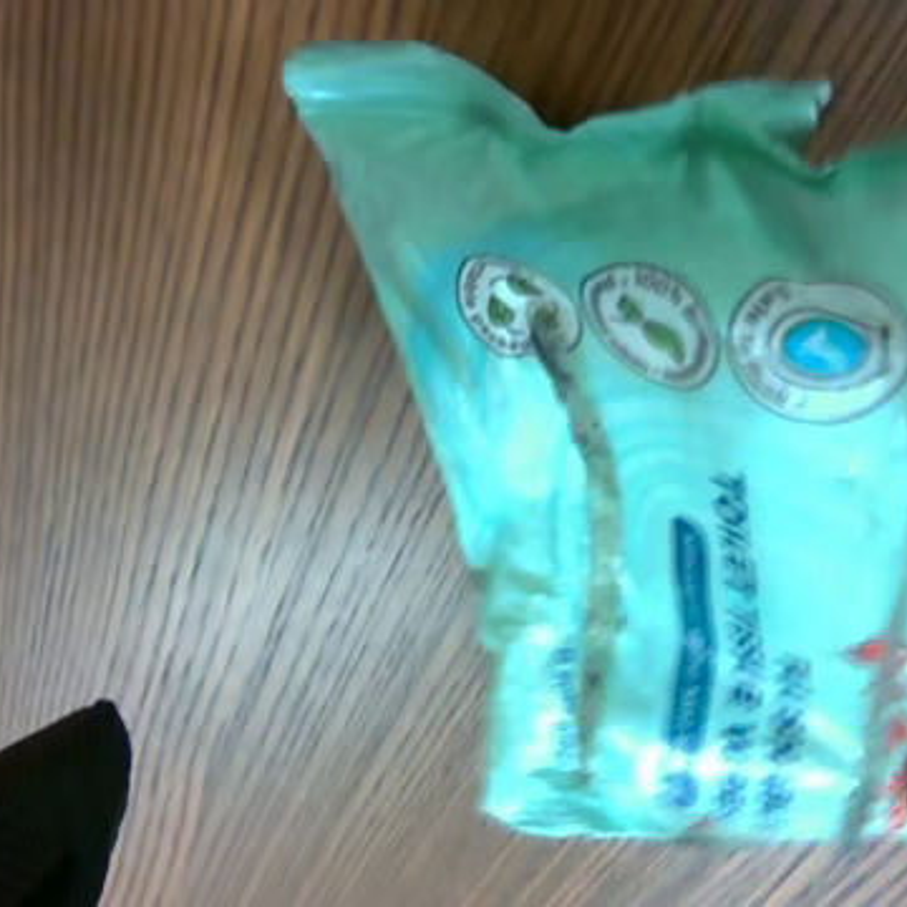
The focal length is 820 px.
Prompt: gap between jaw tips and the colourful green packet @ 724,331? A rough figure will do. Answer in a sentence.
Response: The gap between the jaw tips and the colourful green packet @ 724,331 is about 2 in.

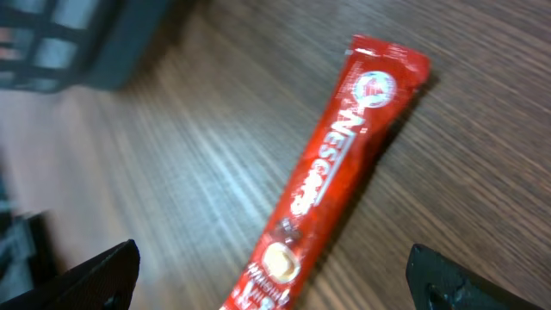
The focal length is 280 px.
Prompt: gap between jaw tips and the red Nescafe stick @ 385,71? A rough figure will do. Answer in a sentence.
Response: The gap between the jaw tips and the red Nescafe stick @ 385,71 is about 3 in.

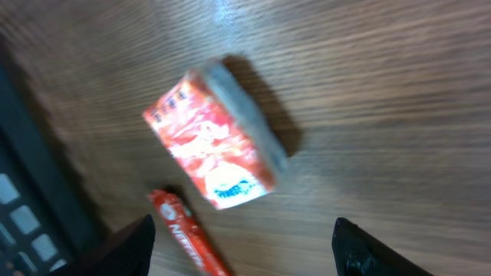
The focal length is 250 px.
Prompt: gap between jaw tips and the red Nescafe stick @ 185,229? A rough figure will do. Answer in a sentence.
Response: The gap between the jaw tips and the red Nescafe stick @ 185,229 is about 5 in.

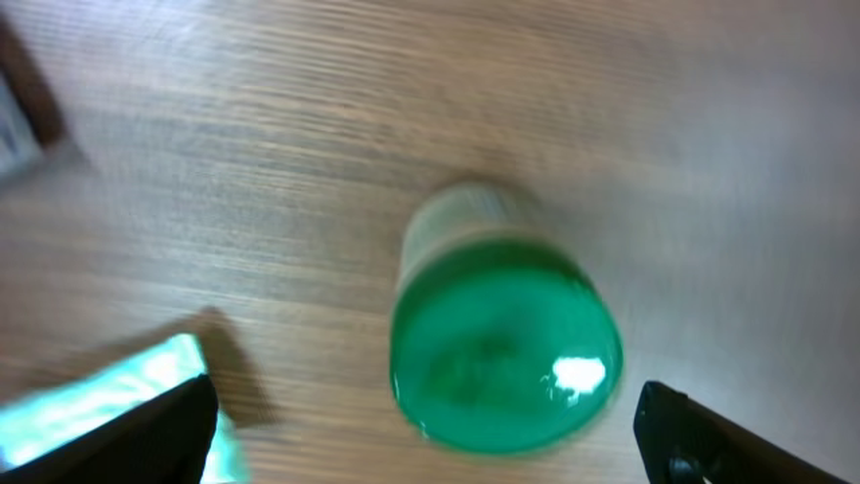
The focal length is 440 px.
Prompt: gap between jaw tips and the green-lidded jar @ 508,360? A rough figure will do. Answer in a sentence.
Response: The gap between the jaw tips and the green-lidded jar @ 508,360 is about 1 in.

